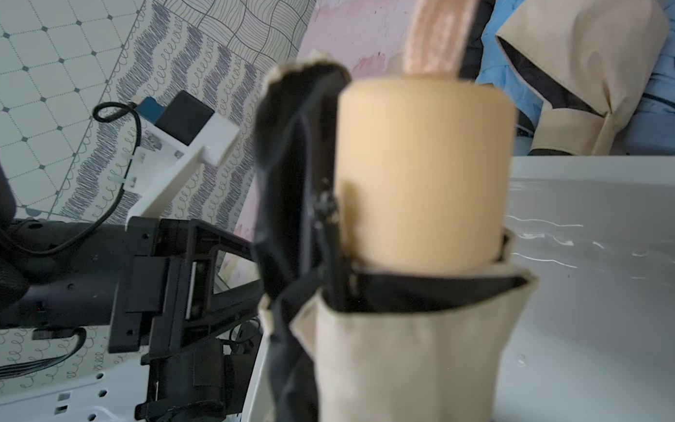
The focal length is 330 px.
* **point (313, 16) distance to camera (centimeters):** 66.9
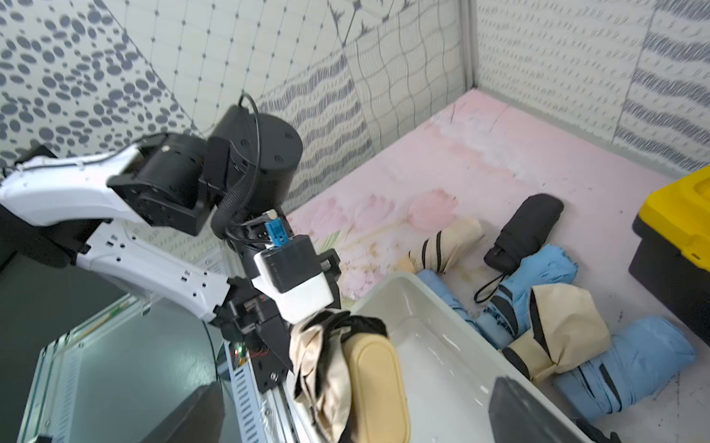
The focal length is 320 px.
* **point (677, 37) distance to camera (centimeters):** 47.4
